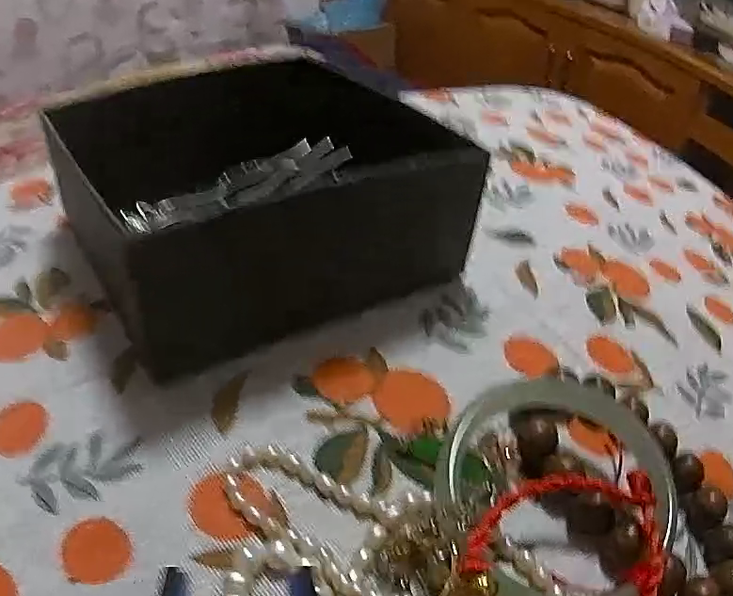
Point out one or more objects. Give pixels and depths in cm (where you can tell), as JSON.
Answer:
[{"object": "wooden cabinet", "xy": [576, 50], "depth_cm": 137.6}, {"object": "black open box", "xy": [268, 252], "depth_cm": 16.4}, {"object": "pale jade bangle", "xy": [562, 393]}, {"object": "red cord bracelet", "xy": [485, 530]}, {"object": "wooden bead bracelet", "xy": [711, 507]}]

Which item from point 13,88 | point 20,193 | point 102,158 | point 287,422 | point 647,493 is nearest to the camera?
point 647,493

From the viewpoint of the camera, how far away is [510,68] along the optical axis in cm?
157.0

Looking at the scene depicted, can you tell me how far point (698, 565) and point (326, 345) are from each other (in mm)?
143

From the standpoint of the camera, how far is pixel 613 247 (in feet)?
0.907

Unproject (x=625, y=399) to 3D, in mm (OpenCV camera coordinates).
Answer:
(88, 28, 179)

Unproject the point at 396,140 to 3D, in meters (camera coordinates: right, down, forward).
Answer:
(0.014, -0.065, 0.233)

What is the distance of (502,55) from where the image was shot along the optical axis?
1.575 meters

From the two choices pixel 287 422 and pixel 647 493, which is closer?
pixel 647 493

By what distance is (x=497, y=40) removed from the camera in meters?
1.572

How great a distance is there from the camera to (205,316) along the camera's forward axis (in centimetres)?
16.3

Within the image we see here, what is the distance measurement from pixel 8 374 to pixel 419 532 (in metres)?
0.142

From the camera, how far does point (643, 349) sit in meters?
0.218

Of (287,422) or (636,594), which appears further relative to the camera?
(287,422)

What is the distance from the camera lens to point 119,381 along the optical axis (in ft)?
0.558

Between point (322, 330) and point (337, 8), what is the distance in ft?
6.124

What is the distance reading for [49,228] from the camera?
0.237m

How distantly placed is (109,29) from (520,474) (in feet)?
6.874
